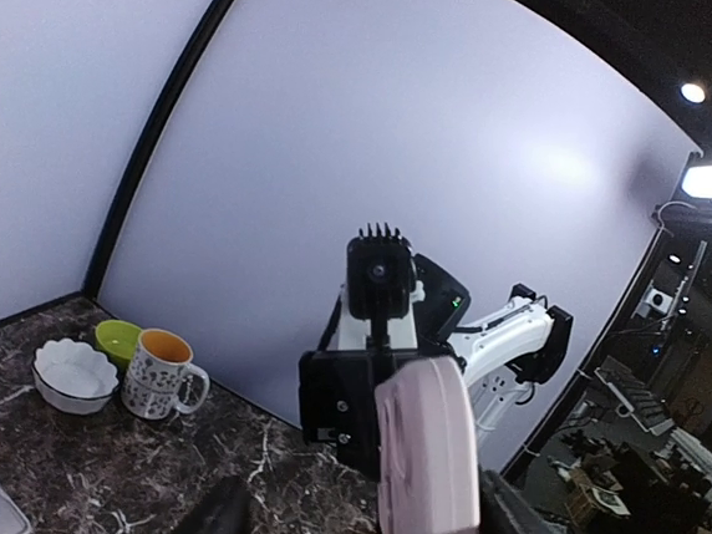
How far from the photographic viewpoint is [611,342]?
766 millimetres

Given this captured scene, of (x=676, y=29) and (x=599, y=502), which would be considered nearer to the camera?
(x=676, y=29)

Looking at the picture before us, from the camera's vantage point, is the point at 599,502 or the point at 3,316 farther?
the point at 599,502

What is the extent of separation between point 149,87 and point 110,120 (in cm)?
11.2

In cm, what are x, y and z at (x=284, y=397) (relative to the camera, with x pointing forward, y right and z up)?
(84.8, -14.7, -27.0)

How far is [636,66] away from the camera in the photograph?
209.2 cm

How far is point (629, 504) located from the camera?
2537 millimetres

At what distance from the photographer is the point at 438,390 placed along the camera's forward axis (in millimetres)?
78

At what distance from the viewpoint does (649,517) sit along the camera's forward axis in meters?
2.465

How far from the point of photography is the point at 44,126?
49.4 centimetres

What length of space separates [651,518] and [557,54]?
3.628 metres

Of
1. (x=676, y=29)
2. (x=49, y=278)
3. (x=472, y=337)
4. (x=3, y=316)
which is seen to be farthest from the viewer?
(x=676, y=29)

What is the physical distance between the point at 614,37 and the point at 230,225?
8.354 feet

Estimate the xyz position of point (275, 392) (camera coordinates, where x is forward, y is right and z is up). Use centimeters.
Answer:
(84.8, -16.6, -26.0)

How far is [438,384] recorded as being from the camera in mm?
79

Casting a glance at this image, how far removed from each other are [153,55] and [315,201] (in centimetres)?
41.7

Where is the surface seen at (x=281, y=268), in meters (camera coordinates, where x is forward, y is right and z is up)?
(0.808, -0.141, -0.002)

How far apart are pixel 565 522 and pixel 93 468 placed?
564 mm

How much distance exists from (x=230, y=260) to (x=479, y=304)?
0.488m

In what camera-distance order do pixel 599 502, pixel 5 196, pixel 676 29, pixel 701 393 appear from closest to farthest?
pixel 5 196 → pixel 676 29 → pixel 599 502 → pixel 701 393

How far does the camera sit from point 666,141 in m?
0.699

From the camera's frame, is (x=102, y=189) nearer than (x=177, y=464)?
No

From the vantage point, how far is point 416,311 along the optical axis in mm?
335
